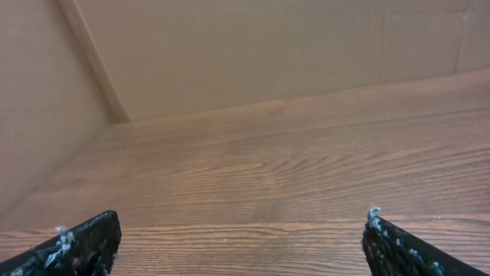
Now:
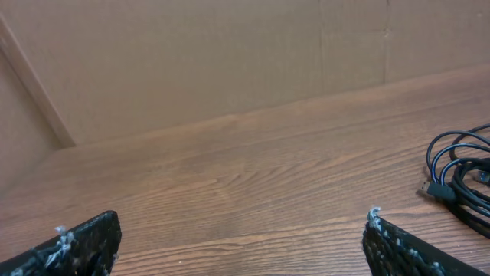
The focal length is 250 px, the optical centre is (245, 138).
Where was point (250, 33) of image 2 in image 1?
[305, 14]
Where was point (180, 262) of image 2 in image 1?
[225, 240]
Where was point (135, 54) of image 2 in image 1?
[187, 35]
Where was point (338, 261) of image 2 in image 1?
hidden
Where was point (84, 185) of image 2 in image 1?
[137, 158]
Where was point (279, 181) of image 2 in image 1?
[328, 170]
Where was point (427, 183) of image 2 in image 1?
out of view
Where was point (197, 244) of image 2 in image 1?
[242, 225]
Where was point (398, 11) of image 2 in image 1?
out of view
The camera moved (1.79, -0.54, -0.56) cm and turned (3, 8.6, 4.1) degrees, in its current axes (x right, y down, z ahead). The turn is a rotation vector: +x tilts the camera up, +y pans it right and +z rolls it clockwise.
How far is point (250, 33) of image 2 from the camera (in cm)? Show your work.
Match in image 1: (305, 14)
Lens distortion: small
Corrected for the turn = (305, 14) rotated by (-3, -8.6, -4.1) degrees = (257, 30)
Disparity in x = 257 − 250 = 7 px, too small to triangulate
Estimated depth ≈ 54.7 cm
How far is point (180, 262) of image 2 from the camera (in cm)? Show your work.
Match in image 1: (225, 240)
Lens distortion: small
Corrected for the turn = (225, 240) rotated by (-3, -8.6, -4.1) degrees = (194, 261)
Disparity in x = 194 − 180 = 14 px
Pixels from centre = 194 − 245 = -51 px
Depth = (focal length × move right − pixels from centre × move ahead) ÷ disparity = (250 × 1.79 − (-51) × (-0.56)) ÷ 14 = (447.5 − 28.56) ÷ 14 = 418.94 ÷ 14 = 29.9 cm
